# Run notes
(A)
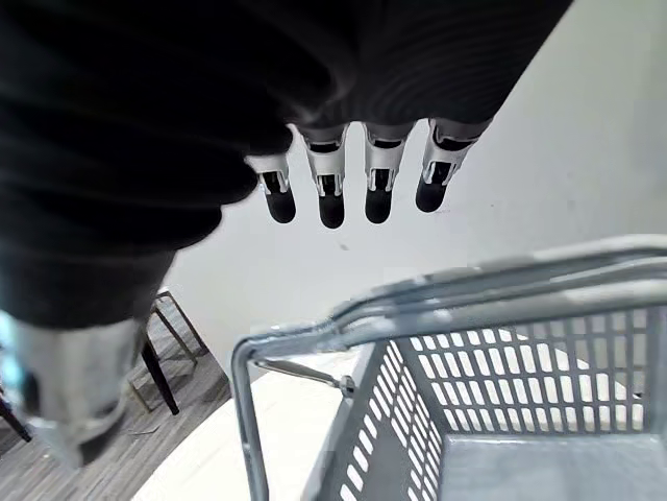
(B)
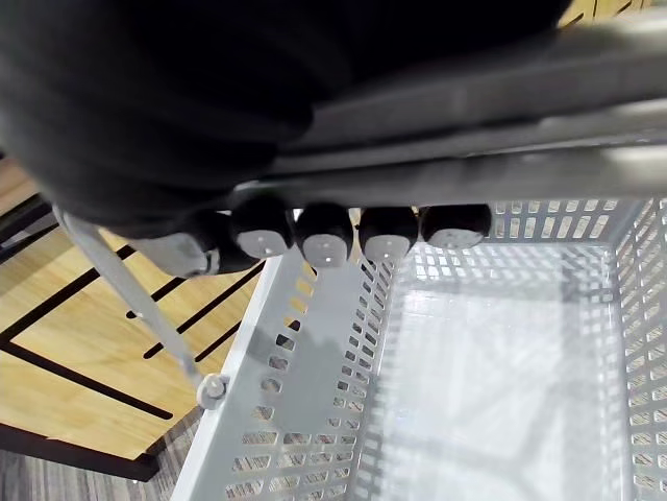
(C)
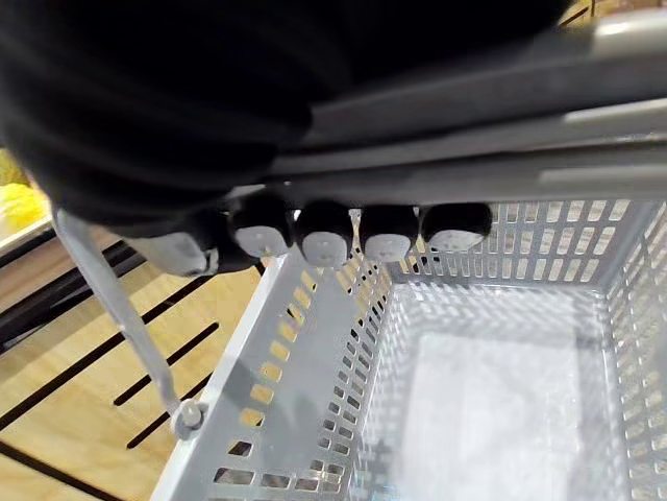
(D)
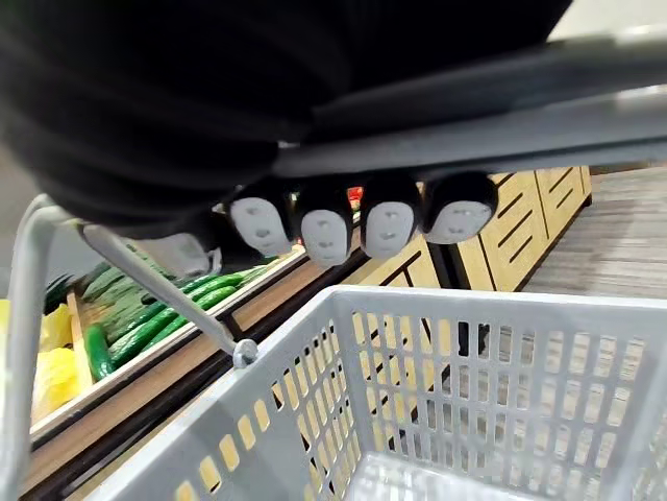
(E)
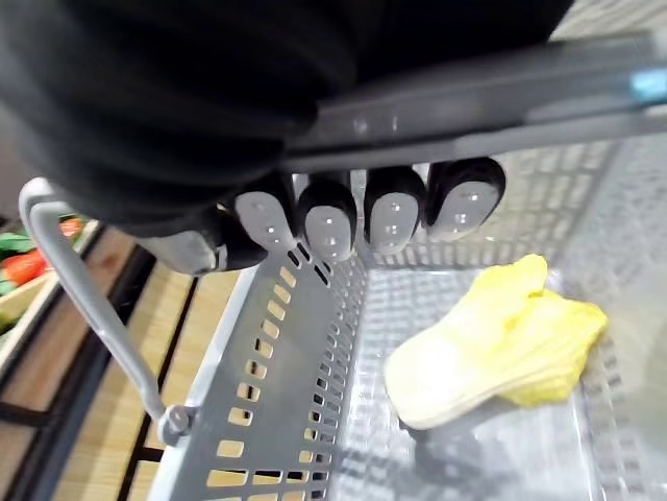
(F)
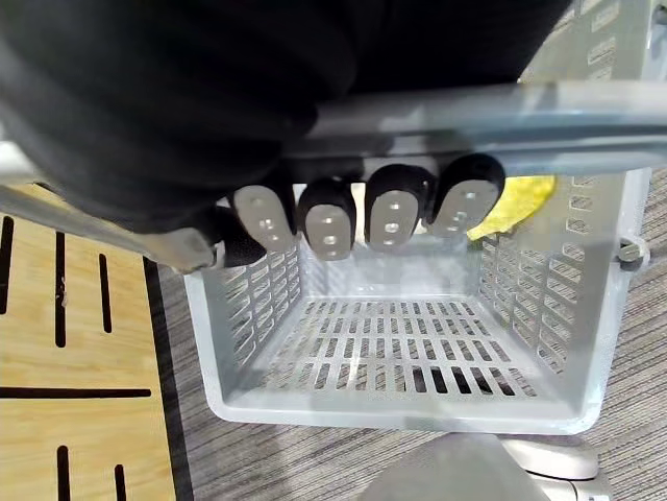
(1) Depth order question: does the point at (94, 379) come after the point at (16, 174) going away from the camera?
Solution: yes
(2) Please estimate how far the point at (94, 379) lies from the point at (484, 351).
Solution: 27.6 inches
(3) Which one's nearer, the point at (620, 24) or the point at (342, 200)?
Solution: the point at (342, 200)
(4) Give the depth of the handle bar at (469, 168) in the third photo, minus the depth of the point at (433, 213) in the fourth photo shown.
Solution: -0.8 inches
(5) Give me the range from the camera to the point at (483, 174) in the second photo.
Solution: 2.5 inches
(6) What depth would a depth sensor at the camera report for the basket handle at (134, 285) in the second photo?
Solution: 4.3 inches
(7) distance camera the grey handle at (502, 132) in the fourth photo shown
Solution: 2.4 inches
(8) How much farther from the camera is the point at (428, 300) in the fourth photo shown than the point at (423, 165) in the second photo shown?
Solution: 7.9 inches
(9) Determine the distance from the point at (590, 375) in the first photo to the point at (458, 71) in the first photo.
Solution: 13.4 inches
